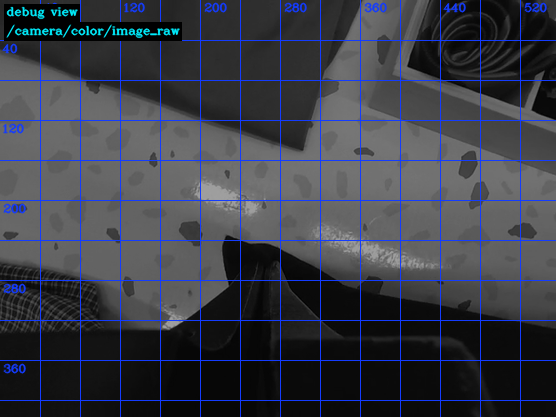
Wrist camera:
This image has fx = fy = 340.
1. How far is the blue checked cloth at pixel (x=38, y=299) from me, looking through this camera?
206 millimeters
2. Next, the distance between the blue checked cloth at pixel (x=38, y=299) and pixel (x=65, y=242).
45 millimeters
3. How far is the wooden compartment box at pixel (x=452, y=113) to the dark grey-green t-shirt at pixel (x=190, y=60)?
171 millimeters
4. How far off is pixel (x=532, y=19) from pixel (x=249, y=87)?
167 millimeters
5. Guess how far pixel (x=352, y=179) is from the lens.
239 millimeters
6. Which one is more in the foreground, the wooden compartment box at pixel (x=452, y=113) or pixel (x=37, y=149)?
the wooden compartment box at pixel (x=452, y=113)
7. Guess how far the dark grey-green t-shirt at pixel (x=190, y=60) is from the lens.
222 millimeters
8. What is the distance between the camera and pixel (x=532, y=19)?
187 millimeters
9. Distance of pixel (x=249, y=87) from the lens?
223 millimeters
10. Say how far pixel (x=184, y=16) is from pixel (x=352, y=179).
158 millimeters
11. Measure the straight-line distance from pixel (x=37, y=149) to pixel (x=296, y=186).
189 millimeters
